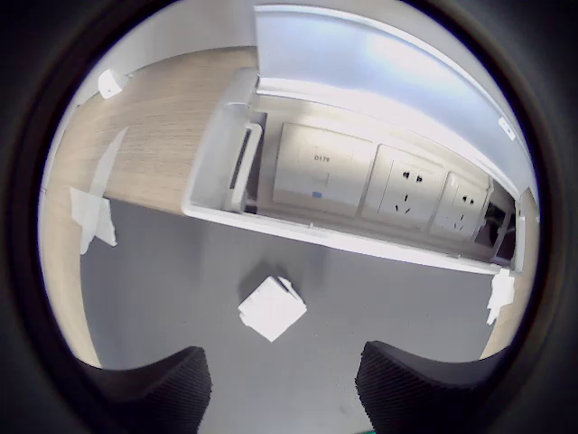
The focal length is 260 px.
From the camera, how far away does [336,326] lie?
121mm

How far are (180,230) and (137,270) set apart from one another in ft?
0.139

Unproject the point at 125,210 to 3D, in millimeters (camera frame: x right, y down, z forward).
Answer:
(-109, -9, 130)

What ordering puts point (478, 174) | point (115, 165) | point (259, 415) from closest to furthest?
point (259, 415) < point (115, 165) < point (478, 174)

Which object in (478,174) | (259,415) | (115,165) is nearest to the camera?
(259,415)

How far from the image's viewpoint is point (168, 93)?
143mm

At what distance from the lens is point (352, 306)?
0.401 ft

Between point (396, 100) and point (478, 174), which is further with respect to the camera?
point (478, 174)

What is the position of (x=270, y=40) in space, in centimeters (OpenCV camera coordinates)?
(-1.3, -11.0, 10.7)

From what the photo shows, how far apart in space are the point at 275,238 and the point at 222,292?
0.129ft

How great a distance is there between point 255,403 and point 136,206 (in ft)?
0.476

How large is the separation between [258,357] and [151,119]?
173 millimetres

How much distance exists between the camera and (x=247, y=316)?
0.387ft

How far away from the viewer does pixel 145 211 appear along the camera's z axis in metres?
0.130

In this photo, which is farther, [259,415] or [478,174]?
[478,174]

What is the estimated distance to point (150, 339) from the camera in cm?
11.9

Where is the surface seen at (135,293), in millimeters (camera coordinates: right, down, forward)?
(-99, 44, 123)

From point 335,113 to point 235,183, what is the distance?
85 mm

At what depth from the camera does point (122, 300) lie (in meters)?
0.122

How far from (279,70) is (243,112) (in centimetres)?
3.9

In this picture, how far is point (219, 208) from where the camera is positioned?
139mm

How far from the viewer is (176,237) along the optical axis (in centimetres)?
12.7

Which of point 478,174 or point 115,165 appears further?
point 478,174
